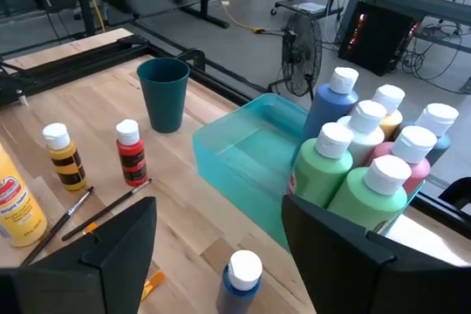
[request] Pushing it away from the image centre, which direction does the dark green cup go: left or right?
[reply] Left
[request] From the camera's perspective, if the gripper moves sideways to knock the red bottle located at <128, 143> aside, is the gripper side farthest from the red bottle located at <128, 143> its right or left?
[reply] Right
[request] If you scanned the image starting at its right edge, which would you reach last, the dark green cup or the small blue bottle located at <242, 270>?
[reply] The dark green cup
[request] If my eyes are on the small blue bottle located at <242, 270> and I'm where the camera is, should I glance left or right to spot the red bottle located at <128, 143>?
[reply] Left
